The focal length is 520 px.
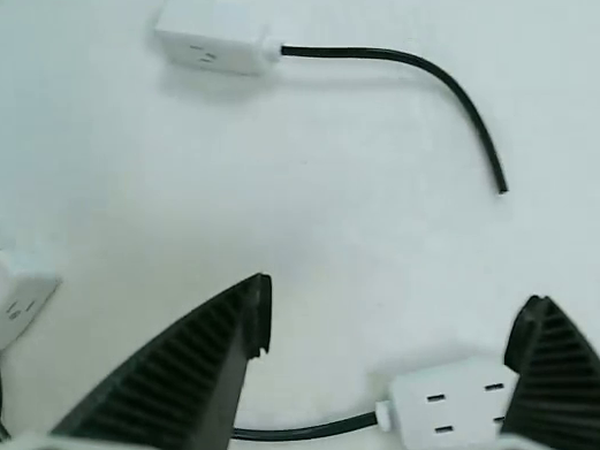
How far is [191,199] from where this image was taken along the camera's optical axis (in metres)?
0.265

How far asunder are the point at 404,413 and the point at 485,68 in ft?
0.519

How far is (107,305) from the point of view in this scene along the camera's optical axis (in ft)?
0.876

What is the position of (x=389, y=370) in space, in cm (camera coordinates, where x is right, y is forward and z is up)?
(4.0, 23.1, -6.5)

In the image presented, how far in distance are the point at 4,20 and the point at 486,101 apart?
0.902 feet

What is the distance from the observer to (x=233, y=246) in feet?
0.839

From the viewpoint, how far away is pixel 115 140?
279 millimetres

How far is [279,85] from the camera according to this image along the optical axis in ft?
0.856

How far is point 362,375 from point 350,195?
83mm

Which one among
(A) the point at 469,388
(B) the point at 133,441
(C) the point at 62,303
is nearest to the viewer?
(B) the point at 133,441

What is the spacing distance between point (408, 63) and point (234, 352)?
18.7 centimetres

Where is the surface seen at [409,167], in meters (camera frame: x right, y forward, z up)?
(0.051, 0.241, 0.027)

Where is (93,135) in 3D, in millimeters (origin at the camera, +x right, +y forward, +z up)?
(-111, 283, 49)

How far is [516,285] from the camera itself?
224 mm

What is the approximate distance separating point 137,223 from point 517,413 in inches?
8.69

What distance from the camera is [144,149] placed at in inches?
10.81

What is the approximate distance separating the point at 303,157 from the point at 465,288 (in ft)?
0.319

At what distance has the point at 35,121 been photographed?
0.292 metres

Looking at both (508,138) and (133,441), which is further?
(508,138)

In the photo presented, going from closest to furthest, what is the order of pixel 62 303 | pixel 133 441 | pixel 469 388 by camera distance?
pixel 133 441
pixel 469 388
pixel 62 303

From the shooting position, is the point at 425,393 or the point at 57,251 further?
the point at 57,251

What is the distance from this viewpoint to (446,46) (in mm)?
245
